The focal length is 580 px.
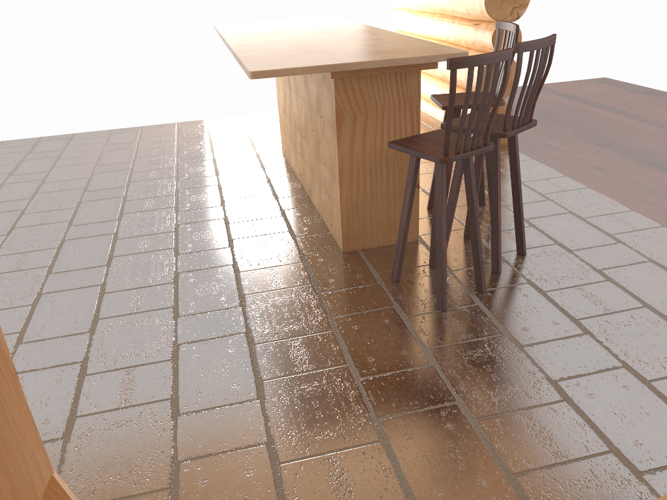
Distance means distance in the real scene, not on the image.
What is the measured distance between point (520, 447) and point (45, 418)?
2.00 meters

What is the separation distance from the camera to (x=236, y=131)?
6924mm

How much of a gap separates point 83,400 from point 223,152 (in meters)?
3.93

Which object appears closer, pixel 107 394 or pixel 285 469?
pixel 285 469

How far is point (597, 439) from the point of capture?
2249mm

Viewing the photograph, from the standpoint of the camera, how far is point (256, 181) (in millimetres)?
5229

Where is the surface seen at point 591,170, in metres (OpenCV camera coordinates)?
(2.25, -0.69, 5.03)

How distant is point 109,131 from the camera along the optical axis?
23.7 feet

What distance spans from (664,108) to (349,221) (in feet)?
16.8

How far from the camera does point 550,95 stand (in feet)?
25.5

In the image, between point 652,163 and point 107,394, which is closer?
point 107,394

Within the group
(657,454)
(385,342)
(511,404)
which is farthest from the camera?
(385,342)

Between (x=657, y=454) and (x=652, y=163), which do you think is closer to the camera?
(x=657, y=454)

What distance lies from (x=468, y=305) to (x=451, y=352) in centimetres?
46

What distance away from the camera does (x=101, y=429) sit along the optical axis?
2443 millimetres

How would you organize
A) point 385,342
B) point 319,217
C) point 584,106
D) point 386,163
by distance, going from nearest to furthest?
1. point 385,342
2. point 386,163
3. point 319,217
4. point 584,106

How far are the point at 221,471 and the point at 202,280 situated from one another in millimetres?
1581

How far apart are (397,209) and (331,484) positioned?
81.3 inches

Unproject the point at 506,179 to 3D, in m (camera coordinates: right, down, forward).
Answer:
(1.48, -0.60, 4.93)

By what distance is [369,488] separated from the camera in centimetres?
209

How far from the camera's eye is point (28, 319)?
10.7 ft

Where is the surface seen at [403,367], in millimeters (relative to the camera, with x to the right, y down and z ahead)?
(329, 552, 2710)

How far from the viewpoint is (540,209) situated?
4.31m
